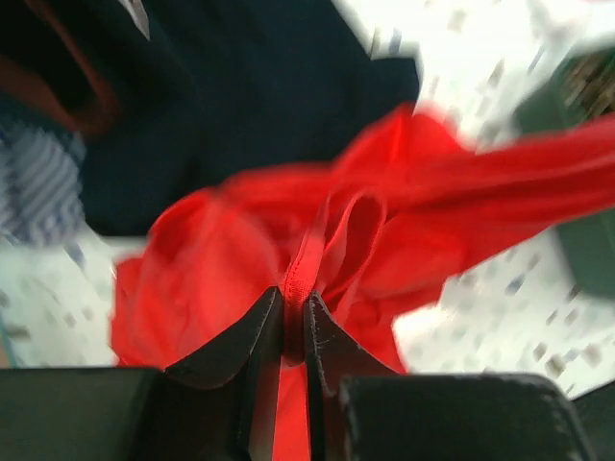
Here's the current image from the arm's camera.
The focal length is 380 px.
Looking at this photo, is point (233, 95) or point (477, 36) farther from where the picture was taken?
point (477, 36)
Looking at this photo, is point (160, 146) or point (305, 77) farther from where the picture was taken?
point (305, 77)
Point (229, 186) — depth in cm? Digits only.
32.0
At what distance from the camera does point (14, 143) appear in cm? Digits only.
31.3
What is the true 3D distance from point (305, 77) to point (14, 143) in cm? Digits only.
25.8
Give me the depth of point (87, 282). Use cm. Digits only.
34.8
